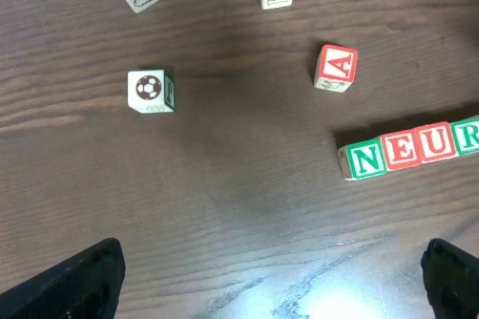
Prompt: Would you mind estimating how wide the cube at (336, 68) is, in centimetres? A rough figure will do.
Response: I'd say 3 centimetres.

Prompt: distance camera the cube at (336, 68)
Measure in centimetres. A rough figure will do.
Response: The depth is 26 centimetres.

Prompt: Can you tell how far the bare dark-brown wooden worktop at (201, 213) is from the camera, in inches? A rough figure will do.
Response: Depth: 11 inches.

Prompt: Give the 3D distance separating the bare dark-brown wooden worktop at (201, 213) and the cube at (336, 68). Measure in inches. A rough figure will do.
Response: I get 7 inches.

